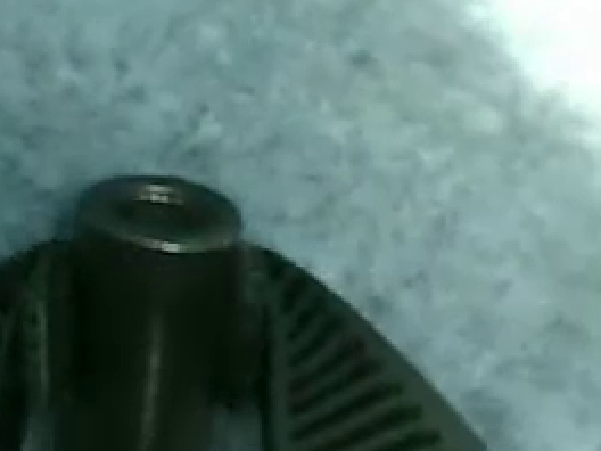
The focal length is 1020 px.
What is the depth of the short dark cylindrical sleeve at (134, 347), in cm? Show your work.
Real span ≈ 1.7 cm
Edges: (63, 339), (224, 357)
Span in pixels = sqrt((224 - 63)^2 + (357 - 339)^2) = 162 px
Depth = focal length * real span / span in pixels = 1020 * 1.7 / 162 = 10.7 cm
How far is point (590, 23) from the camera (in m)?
0.103
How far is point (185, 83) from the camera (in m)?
0.106
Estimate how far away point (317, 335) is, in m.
0.103
